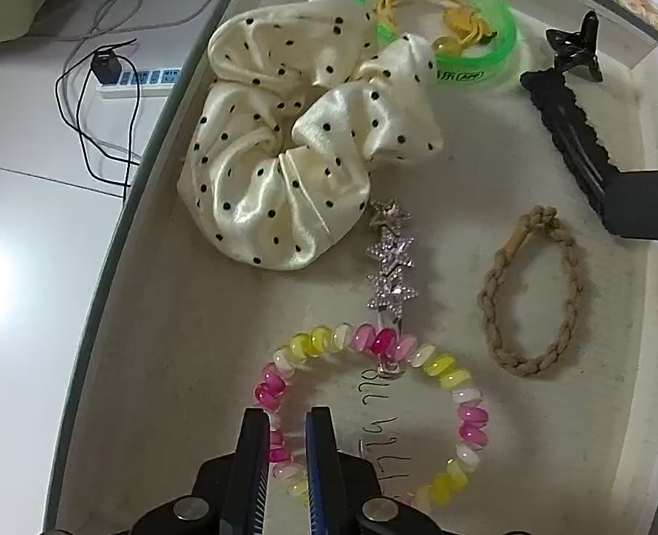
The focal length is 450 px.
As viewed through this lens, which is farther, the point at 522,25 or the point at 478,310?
the point at 522,25

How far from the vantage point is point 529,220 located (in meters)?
0.164

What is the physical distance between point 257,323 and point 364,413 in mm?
48

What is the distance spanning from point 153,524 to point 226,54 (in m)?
0.133

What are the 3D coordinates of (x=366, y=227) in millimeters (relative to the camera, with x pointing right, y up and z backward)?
(14, 14, -160)

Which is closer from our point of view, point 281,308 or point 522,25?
point 281,308

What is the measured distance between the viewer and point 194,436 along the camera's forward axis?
0.465ft

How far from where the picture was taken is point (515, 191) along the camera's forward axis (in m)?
0.173

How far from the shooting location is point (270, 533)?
0.447ft

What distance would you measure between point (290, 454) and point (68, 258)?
2.496 feet

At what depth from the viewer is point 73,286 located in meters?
0.725

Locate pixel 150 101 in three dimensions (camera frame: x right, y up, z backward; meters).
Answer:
(-0.345, 0.336, -0.800)

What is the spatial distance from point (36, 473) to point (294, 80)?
2.776 ft

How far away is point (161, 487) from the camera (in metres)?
0.137

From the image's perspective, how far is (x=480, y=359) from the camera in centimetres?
15.6

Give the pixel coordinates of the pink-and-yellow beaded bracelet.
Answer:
[468, 392]

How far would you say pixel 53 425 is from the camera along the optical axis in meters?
0.666

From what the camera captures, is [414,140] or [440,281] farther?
[440,281]
